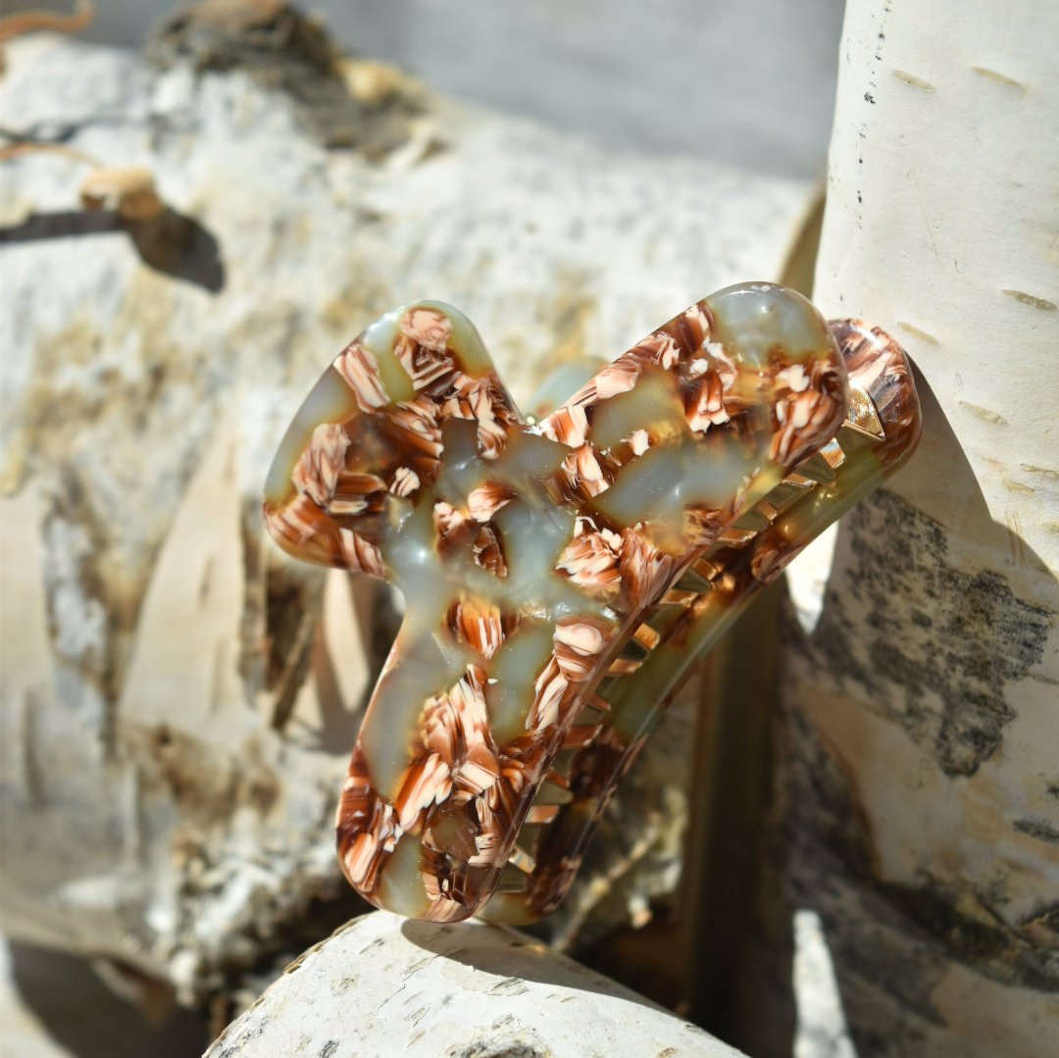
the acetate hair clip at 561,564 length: 7.8 cm
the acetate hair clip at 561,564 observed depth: 21.2 cm
